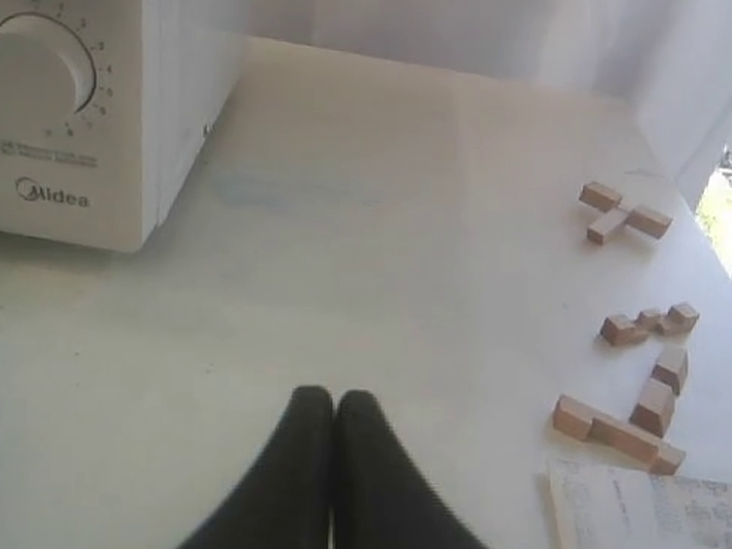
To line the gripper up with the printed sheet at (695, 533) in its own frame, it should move 14.7 cm to the right and 14.0 cm down.
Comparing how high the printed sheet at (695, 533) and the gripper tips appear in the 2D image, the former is lower.
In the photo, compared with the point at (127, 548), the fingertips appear higher.
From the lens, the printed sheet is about 29.8 cm away.
